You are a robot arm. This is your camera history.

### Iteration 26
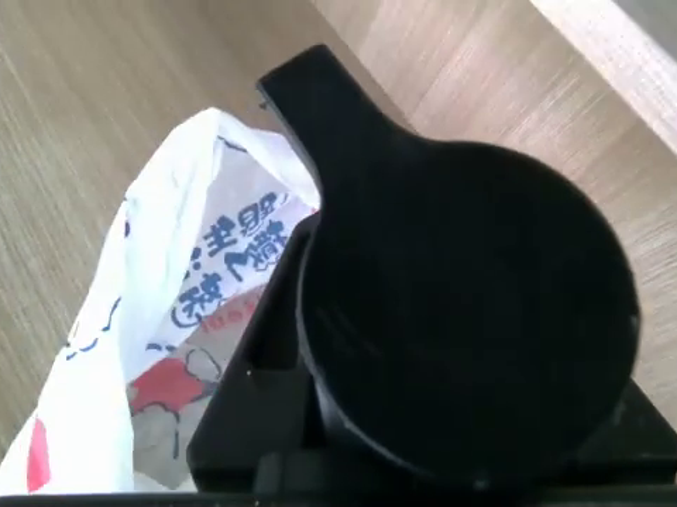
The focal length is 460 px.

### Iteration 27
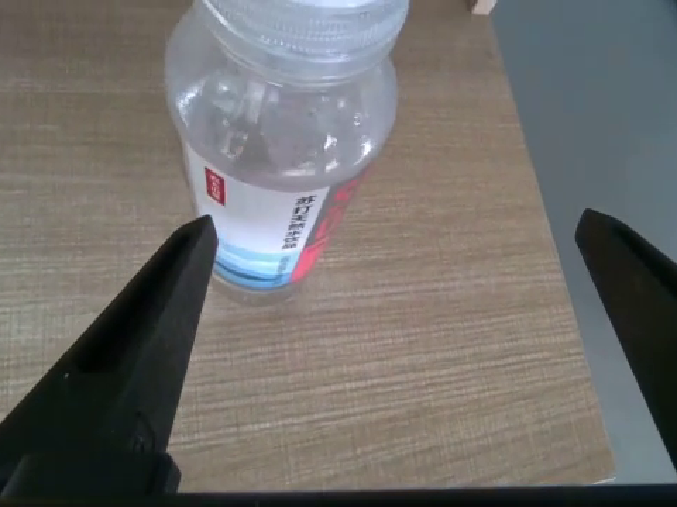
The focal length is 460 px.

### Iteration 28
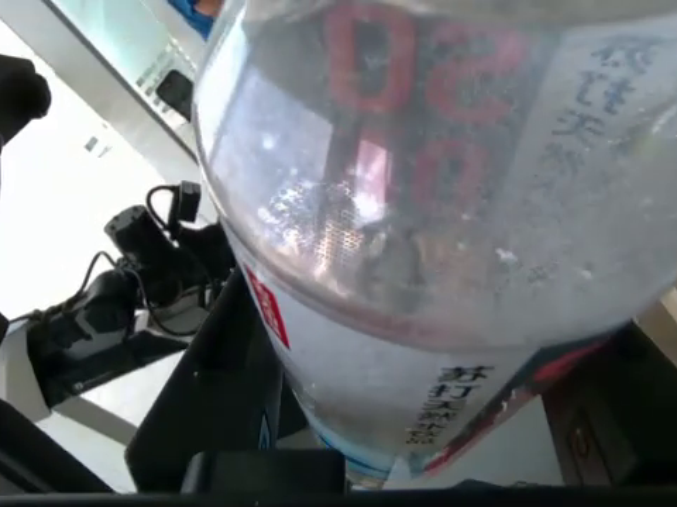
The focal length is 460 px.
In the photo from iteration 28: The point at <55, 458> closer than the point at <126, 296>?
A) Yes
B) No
A
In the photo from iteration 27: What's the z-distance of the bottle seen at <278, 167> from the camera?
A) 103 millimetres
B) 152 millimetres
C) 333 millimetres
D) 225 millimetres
A
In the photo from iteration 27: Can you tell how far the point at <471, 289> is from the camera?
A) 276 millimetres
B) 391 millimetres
A
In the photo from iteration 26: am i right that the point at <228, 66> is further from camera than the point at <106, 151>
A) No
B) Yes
B
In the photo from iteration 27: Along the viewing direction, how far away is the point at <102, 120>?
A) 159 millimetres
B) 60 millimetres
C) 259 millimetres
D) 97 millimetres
C
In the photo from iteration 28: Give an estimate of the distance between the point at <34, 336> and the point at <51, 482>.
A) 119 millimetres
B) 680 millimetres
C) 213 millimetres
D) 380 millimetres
D
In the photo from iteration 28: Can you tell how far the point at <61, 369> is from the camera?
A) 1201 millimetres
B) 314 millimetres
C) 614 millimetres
C
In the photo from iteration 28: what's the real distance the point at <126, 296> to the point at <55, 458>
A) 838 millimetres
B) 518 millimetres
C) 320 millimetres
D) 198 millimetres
C
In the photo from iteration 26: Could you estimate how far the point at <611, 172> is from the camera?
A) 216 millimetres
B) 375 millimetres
B
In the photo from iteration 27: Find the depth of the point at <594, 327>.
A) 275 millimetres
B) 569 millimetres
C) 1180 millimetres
C
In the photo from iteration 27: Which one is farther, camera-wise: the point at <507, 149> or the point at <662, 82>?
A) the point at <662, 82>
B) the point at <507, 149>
A
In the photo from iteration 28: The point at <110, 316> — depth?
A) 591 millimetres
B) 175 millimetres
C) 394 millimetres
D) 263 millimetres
A
